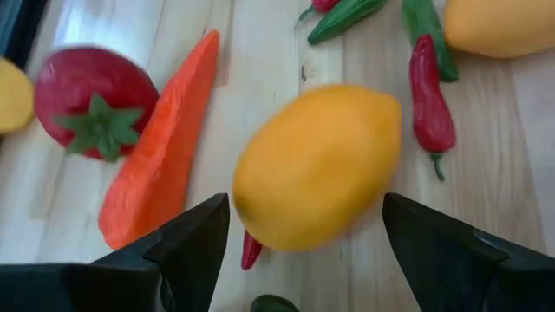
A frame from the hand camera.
Give me the depth of the orange lemon at <316, 164>. Answer: ~4.1 inches
Does the orange lemon at <316, 164> fit in 1 inch of space side to side? Answer: no
Longest side of the orange lemon at <316, 164> — how long? Answer: ~3.1 inches
